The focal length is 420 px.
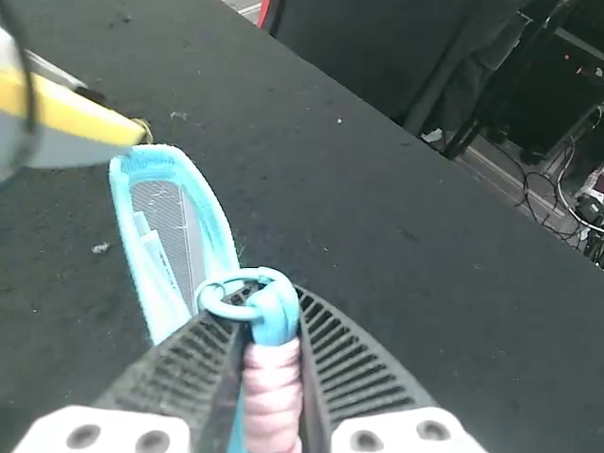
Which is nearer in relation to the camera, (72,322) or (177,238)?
(177,238)

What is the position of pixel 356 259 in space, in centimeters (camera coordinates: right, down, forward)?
(4.3, 2.9, 38.6)

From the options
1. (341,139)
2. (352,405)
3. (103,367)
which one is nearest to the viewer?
(352,405)

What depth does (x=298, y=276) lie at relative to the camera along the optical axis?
0.367 m

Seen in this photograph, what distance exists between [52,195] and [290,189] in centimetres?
20.4

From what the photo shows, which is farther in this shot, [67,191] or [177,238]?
[67,191]

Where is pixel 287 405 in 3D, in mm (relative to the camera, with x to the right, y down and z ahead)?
(-6, 47, 112)

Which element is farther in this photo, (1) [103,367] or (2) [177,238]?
(1) [103,367]

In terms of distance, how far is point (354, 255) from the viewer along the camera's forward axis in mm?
388

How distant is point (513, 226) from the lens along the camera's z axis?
438 mm

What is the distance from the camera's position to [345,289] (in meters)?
0.370

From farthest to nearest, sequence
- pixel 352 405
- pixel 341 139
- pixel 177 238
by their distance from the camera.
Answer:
pixel 341 139 > pixel 177 238 > pixel 352 405

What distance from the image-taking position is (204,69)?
1.520 ft

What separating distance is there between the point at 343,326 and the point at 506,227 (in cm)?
38.0

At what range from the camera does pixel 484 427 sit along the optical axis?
0.336 metres

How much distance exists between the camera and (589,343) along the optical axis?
0.390 metres

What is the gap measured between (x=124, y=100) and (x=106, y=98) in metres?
0.018

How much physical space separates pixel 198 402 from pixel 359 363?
3.6cm

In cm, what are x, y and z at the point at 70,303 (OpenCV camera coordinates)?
(-17.9, 5.7, 32.1)

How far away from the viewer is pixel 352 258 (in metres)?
0.386

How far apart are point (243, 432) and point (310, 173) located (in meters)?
0.328

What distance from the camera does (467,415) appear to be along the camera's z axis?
1.108ft

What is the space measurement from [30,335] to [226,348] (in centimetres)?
27.6
